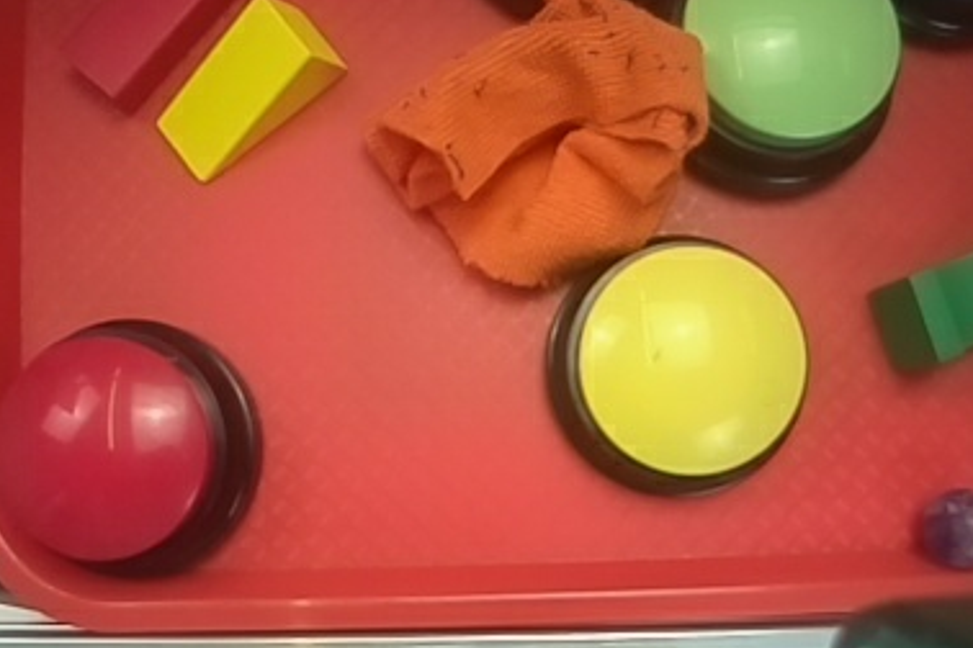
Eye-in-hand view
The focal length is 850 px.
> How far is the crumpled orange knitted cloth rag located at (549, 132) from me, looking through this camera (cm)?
~28.2 centimetres
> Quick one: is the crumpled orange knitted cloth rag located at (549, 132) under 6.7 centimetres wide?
no
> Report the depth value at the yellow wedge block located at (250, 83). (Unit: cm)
~28.1 centimetres
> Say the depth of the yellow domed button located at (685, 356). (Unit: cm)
~25.9 centimetres
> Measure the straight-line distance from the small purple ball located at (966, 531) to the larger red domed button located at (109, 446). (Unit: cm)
~27.5 centimetres
